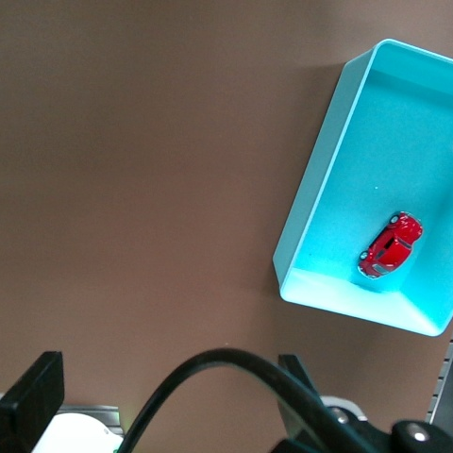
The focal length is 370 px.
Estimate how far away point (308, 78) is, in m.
0.474
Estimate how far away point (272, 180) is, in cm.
51.8
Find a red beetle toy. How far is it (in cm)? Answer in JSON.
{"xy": [389, 250], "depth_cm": 53.1}
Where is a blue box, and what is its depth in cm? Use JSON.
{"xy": [406, 143], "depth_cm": 50.8}
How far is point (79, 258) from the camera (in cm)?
55.2
